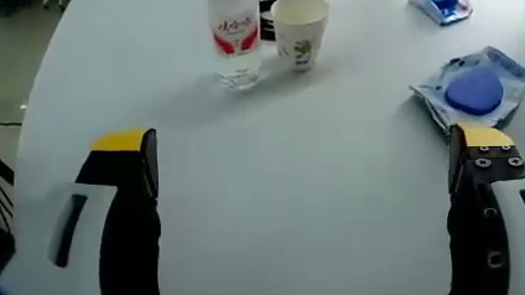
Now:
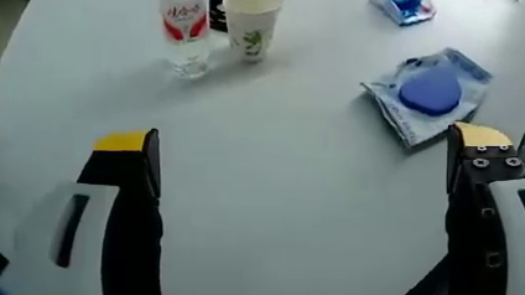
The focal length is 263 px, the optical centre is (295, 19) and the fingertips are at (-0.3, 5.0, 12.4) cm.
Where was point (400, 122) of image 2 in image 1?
[448, 124]
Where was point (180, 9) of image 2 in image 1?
[231, 23]
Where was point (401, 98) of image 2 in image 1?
[448, 99]
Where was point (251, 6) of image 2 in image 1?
[300, 17]
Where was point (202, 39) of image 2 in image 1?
[253, 51]
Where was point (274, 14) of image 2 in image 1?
[322, 23]
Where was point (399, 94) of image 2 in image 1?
[445, 96]
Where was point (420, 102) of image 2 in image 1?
[465, 102]
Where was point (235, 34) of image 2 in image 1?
[285, 43]
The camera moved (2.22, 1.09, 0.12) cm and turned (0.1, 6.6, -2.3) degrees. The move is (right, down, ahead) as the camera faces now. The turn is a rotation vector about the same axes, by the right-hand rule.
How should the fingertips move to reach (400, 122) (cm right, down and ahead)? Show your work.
In image 1: (448, 124)
Lens distortion: too large to triangulate
Depth ≈ 26.0 cm
Right of the camera ≈ 11.6 cm
Down from the camera ≈ 11.5 cm
Offset = (right, down, depth) − fingertips = (11.6, 11.5, 26.0) − (-0.3, 5.0, 12.4) = (11.9, 6.5, 13.6) cm
Between the fingers? no
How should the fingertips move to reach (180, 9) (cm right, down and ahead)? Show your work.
In image 1: (231, 23)
Lens distortion: too large to triangulate
Depth ≈ 23.8 cm
Right of the camera ≈ -11.3 cm
Down from the camera ≈ -1.0 cm
Offset = (right, down, depth) − fingertips = (-11.3, -1.0, 23.8) − (-0.3, 5.0, 12.4) = (-11.0, -6.0, 11.4) cm
Between the fingers? no
